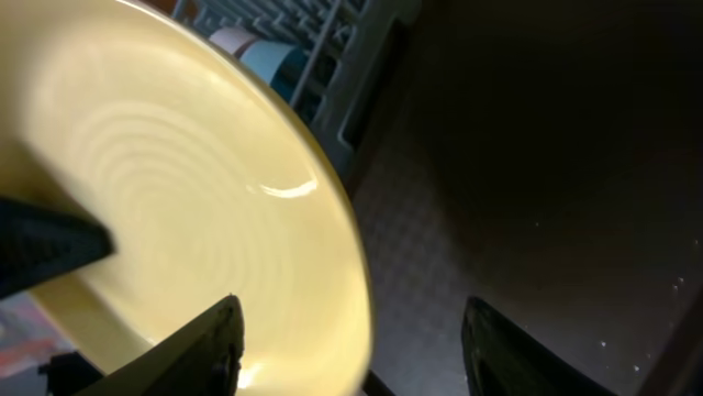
what depth is the rack at column 363, row 66 at
=> Around 0.380m.
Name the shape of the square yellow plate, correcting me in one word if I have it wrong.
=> Round
Which is the more faraway one, the spot at column 587, row 288 or the spot at column 527, row 165?
=> The spot at column 527, row 165.
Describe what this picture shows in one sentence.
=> A shiny pale yellow plate fills much of the left side, with black gripper fingers at the edges, a gray rack behind it and a dark surface on the right.
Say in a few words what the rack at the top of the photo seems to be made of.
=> Gray plastic
